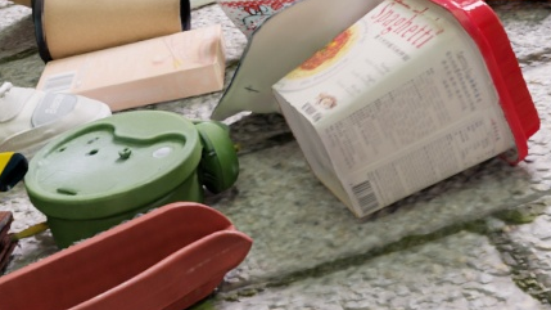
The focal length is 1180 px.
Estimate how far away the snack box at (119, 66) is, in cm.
97.8
